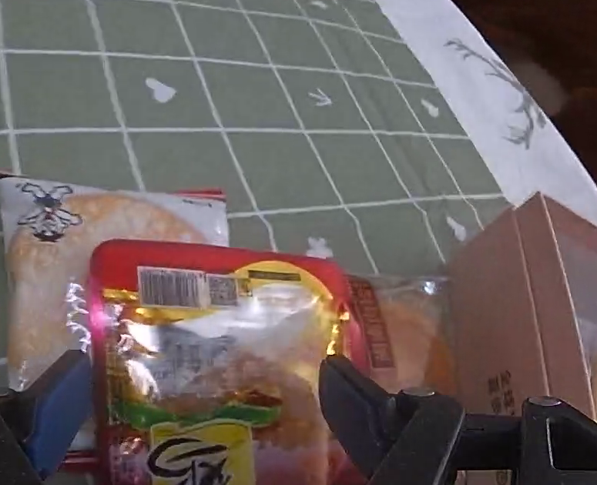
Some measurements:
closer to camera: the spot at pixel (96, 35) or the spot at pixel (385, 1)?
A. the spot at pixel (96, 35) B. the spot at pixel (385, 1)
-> A
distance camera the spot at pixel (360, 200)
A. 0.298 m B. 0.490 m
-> A
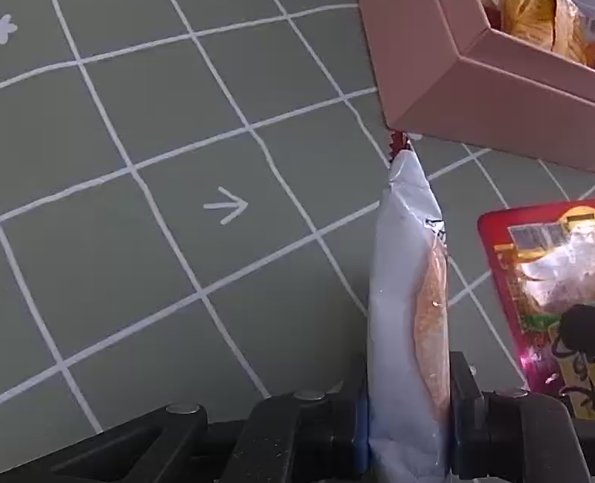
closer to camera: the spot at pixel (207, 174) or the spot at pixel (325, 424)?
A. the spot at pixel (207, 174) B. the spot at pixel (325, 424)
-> B
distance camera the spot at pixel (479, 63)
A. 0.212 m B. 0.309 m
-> A
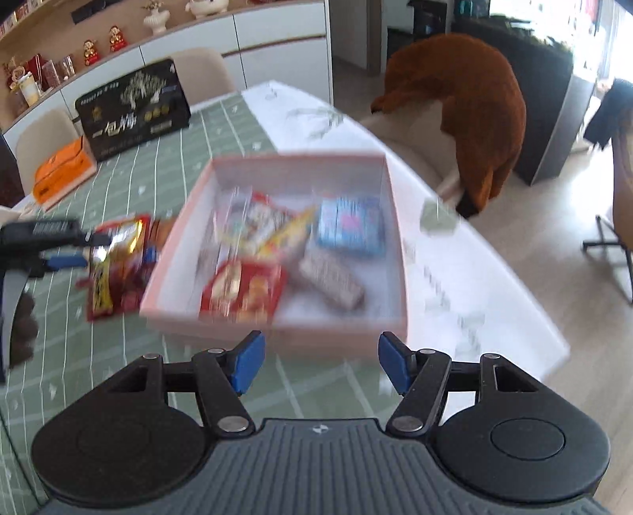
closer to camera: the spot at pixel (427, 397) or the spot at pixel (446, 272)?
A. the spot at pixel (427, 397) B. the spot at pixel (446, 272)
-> A
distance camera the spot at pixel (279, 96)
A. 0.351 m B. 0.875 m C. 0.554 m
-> C
